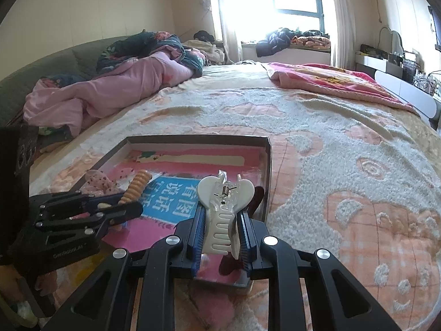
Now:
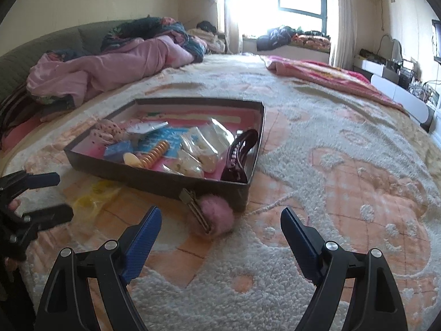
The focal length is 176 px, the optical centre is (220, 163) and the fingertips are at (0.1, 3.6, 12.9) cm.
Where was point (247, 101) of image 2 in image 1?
[250, 136]
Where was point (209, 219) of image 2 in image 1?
[207, 322]
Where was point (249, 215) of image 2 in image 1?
[252, 298]
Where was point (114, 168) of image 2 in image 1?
[105, 247]
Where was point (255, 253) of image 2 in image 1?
out of view
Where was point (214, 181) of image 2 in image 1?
[212, 281]
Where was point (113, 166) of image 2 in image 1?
[104, 244]
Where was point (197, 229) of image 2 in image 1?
[197, 323]
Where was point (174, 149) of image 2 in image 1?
[169, 209]
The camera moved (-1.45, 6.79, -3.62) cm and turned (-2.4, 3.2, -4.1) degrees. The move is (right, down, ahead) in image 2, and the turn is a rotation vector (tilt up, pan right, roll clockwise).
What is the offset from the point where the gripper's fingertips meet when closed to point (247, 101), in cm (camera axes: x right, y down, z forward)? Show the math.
Match in image 1: (250, 136)
Lens distortion: too large to triangulate
Estimated depth ≈ 31.9 cm
Right of the camera ≈ 5.0 cm
Down from the camera ≈ -11.9 cm
From the fingertips = (right, down, depth) - fingertips = (5.0, -11.9, 31.9) - (0.1, 3.6, 12.9) = (4.9, -15.5, 19.0) cm
Is that point where the fingertips would close? no
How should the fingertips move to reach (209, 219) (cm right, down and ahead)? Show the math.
Match in image 1: (207, 322)
Lens distortion: too large to triangulate
Estimated depth ≈ 13.1 cm
Right of the camera ≈ -0.9 cm
Down from the camera ≈ 4.3 cm
From the fingertips = (right, down, depth) - fingertips = (-0.9, 4.3, 13.1) - (0.1, 3.6, 12.9) = (-1.0, 0.7, 0.2) cm
Is that point where the fingertips would close? yes
